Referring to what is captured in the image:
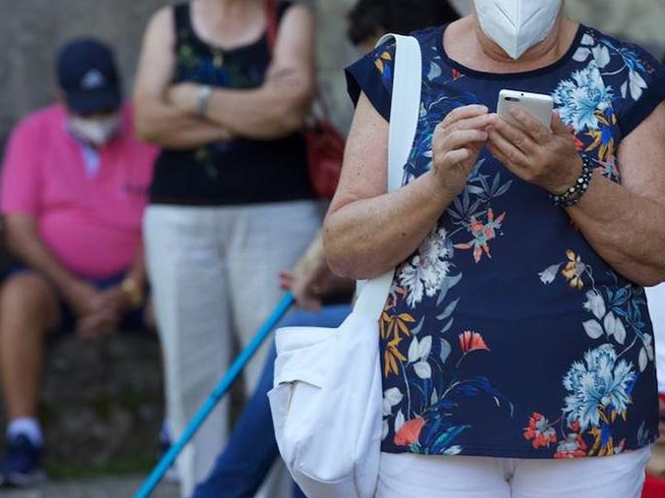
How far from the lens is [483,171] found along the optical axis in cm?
642

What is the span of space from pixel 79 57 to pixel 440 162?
7495 mm

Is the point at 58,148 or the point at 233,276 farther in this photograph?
the point at 58,148

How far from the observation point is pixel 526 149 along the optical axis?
6072 millimetres

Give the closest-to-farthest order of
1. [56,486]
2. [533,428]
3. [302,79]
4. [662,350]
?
[533,428]
[662,350]
[302,79]
[56,486]

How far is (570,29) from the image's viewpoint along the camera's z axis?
6.68 meters

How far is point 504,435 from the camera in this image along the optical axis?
6.32 meters

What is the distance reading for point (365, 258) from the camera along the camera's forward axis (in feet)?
21.1

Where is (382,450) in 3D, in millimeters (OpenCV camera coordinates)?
(77, 311, 6492)

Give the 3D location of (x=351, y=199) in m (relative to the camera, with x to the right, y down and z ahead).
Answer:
(0.03, -0.08, 6.52)

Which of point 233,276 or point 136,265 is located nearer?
point 233,276

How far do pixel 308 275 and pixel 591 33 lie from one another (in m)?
3.34

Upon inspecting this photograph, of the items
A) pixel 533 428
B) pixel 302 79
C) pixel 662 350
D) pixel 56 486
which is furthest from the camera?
pixel 56 486

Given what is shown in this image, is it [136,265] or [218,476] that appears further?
[136,265]

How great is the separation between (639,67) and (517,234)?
0.41 meters

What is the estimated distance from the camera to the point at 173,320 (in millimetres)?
11461

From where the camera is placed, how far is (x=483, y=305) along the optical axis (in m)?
6.36

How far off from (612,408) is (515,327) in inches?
8.3

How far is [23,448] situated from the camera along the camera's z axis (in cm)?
1331

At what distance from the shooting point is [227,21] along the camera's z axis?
11.5m

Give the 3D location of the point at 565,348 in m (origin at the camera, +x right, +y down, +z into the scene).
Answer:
(0.35, 0.15, 6.35)

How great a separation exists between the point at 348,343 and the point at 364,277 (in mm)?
135

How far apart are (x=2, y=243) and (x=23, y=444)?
3.15 ft
